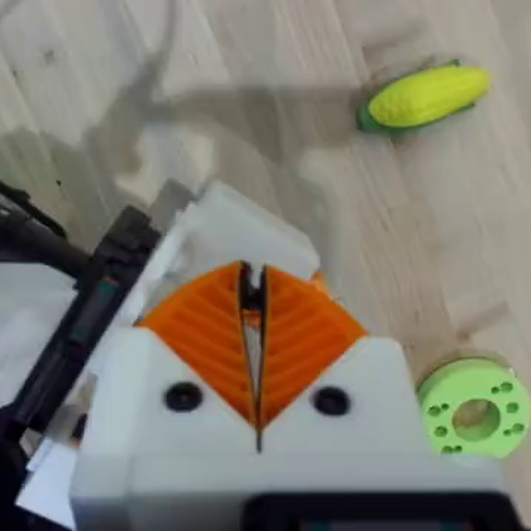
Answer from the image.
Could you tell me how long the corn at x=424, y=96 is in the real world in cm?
I'd put the corn at x=424, y=96 at 9.1cm.
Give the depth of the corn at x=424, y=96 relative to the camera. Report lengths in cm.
The corn at x=424, y=96 sits about 35.2cm away.
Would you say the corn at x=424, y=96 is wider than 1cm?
yes
